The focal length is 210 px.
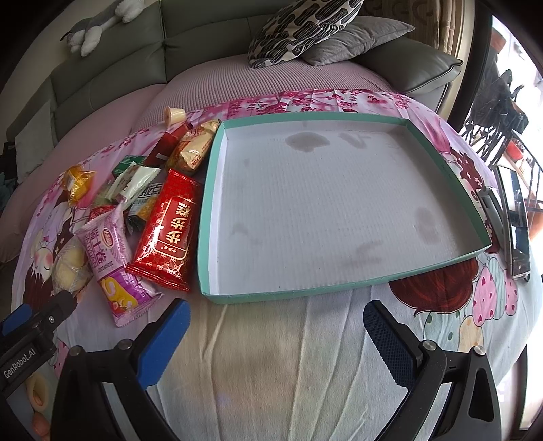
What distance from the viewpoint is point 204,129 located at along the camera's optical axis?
0.233 m

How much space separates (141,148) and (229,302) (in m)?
0.329

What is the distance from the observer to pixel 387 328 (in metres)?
0.078

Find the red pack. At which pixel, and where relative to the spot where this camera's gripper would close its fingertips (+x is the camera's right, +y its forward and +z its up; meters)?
(168, 227), offset (-0.097, 0.042, 0.047)

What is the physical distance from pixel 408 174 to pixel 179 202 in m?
0.269

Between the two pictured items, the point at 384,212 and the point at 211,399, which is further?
the point at 384,212

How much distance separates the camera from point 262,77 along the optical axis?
39.3 cm

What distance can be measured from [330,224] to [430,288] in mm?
117

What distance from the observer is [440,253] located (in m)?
0.165

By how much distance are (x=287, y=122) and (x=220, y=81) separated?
1.033 feet

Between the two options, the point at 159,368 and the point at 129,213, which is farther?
the point at 129,213

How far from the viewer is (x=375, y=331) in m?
0.091

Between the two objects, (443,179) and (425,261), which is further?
(443,179)

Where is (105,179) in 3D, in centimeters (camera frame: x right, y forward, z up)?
(-29.7, 26.4, 10.4)

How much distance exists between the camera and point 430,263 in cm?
16.2

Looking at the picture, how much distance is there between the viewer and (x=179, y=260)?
16.7cm

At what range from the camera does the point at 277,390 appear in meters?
0.124

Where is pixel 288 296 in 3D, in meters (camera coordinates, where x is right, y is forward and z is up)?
(0.010, 0.147, -0.042)

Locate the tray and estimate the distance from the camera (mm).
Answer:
[203,217], 170 mm
